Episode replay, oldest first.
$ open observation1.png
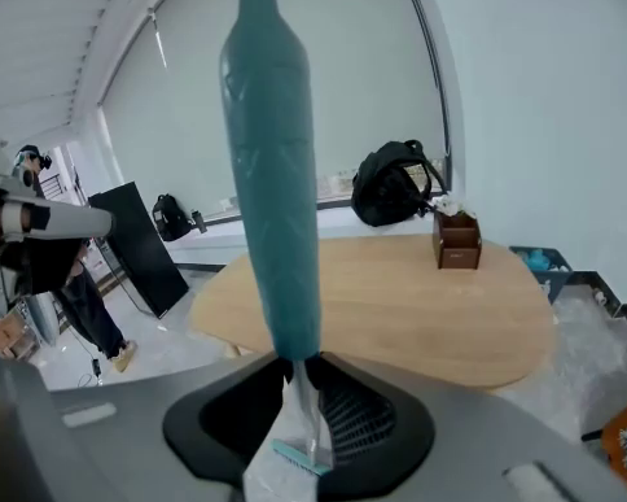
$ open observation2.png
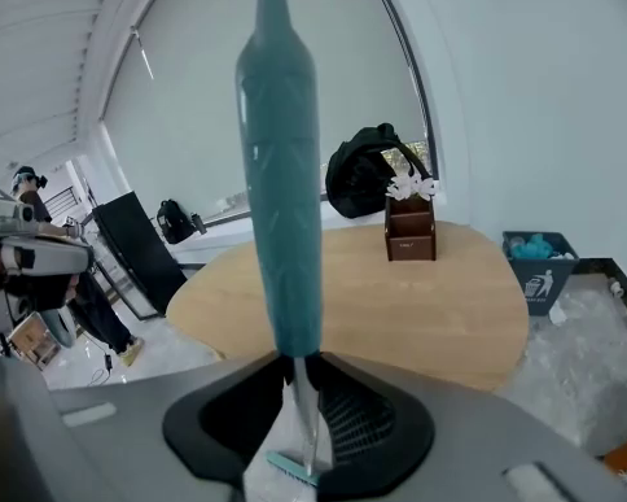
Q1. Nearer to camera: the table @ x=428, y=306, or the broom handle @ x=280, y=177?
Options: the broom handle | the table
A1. the broom handle

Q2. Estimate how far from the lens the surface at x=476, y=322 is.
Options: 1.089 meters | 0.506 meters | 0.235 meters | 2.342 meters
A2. 0.235 meters

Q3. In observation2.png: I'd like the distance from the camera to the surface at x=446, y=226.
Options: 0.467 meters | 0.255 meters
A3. 0.467 meters

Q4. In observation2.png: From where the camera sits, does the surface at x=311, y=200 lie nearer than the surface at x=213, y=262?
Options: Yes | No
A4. Yes

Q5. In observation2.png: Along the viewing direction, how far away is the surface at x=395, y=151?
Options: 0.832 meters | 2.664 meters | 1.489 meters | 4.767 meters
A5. 0.832 meters

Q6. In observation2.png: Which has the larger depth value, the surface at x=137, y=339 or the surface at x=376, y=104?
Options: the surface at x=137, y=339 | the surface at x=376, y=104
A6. the surface at x=137, y=339

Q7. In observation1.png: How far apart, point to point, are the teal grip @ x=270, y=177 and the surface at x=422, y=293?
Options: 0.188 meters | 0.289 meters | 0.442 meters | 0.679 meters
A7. 0.442 meters

